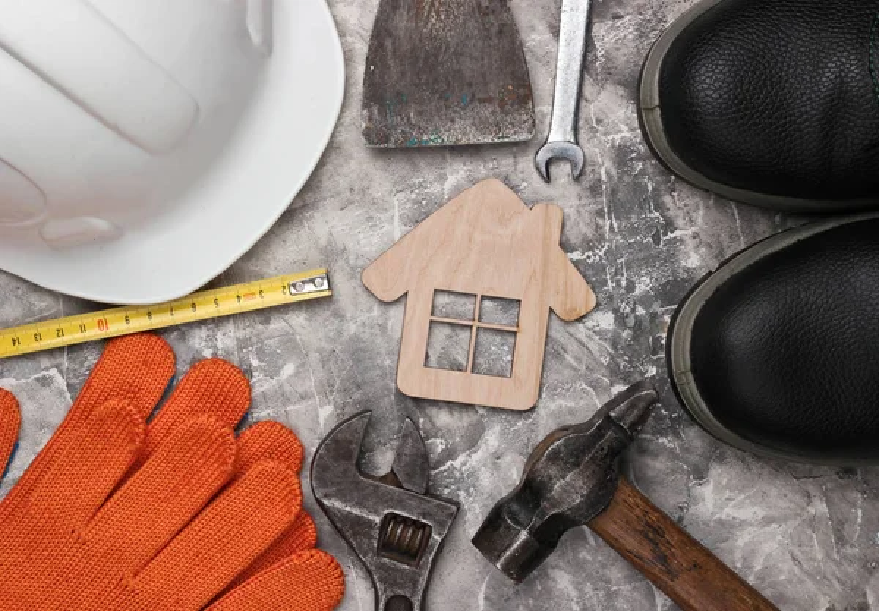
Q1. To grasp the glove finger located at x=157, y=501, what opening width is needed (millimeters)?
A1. 31

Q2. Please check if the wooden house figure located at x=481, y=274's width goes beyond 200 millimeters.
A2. No.

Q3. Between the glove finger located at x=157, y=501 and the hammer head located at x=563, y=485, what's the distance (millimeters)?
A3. 178

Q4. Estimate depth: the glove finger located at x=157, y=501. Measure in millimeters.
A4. 578

